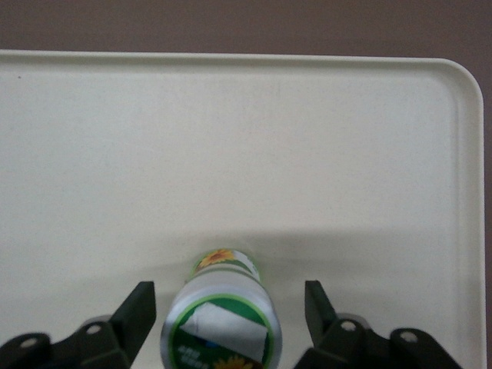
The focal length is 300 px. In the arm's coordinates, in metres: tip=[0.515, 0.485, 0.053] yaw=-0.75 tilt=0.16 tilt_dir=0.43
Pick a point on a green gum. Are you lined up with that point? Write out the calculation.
Green gum: at (221, 315)
Where the gripper would land: (230, 286)
Offset right in the image ~ -0.004 m
Offset up in the image ~ -0.006 m
Image right, in the arm's axes = (cos(yaw), sin(yaw)) = (cos(-0.75), sin(-0.75)) = (0.732, -0.682)
Image up, in the arm's axes = (-sin(yaw), cos(yaw)) = (0.682, 0.732)
Move = offset right * image right + offset up * image up = -0.004 * (0.732, -0.682) + (-0.006) * (0.682, 0.732) = (-0.007, -0.002) m
Goal = tip + move = (0.515, 0.485) + (-0.007, -0.002) = (0.508, 0.483) m
Distance to move = sqrt((-0.007)**2 + (-0.002)**2) = 0.007 m
Lined up (within 0.02 m)? 0.007 < 0.02, so yes
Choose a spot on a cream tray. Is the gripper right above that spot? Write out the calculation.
Cream tray: at (231, 154)
Where the gripper would land: (230, 286)
Offset right in the image ~ 0.001 m
Offset up in the image ~ 0.078 m
Image right, in the arm's axes = (cos(yaw), sin(yaw)) = (cos(-0.75), sin(-0.75)) = (0.732, -0.682)
Image up, in the arm's axes = (-sin(yaw), cos(yaw)) = (0.682, 0.732)
Move = offset right * image right + offset up * image up = 0.001 * (0.732, -0.682) + 0.078 * (0.682, 0.732) = (0.054, 0.056) m
Goal = tip + move = (0.515, 0.485) + (0.054, 0.056) = (0.569, 0.541) m
Distance to move = sqrt(0.054**2 + 0.056**2) = 0.078 m
Lined up (within 0.02 m)? 0.078 >= 0.02, so no
